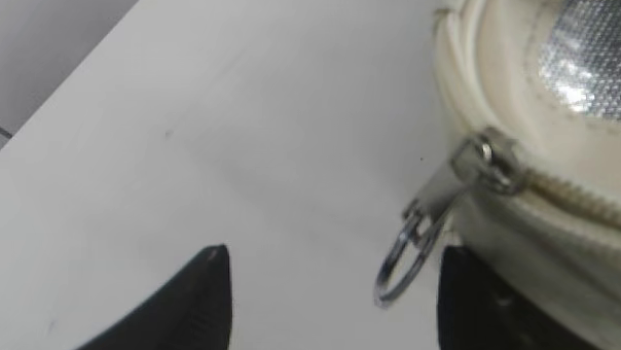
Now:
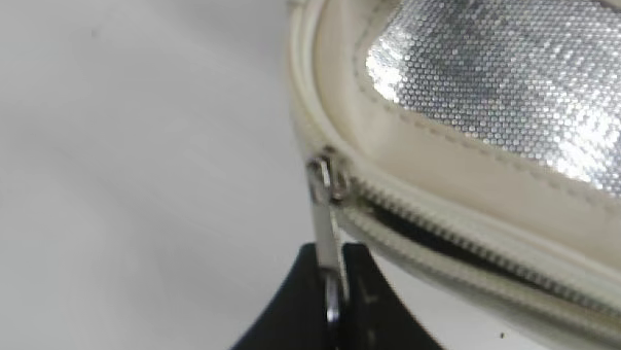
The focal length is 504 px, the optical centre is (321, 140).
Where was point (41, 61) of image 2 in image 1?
[129, 158]
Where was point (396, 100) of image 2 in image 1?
[578, 108]
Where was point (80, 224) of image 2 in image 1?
hidden
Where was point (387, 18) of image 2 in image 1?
[550, 24]
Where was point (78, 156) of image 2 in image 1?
[162, 251]
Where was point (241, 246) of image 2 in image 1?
[339, 346]
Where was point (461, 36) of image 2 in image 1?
out of view
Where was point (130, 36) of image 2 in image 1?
[215, 128]
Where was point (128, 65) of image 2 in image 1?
[213, 156]
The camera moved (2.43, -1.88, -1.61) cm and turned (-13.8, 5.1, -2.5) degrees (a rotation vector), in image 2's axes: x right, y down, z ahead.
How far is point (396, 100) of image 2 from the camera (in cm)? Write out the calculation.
In image 1: (578, 108)
Lens distortion: small
With the camera's turn undone = (578, 108) rotated by (13.8, -5.1, 2.5) degrees = (537, -4)
Shift in x = 537 - 396 = 141 px
Pixels from centre = 537 - 321 = 216 px
Depth = (focal length * move right - pixels from centre * move ahead) / shift = (504 * 2.43 - 216 * (-1.61)) / 141 = (1224.72 - (-347.76)) / 141 = 1572.48 / 141 = 11.2 cm
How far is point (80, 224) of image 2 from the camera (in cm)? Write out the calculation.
In image 1: hidden, so can't triangulate
Depth by eye ~ 26.2 cm
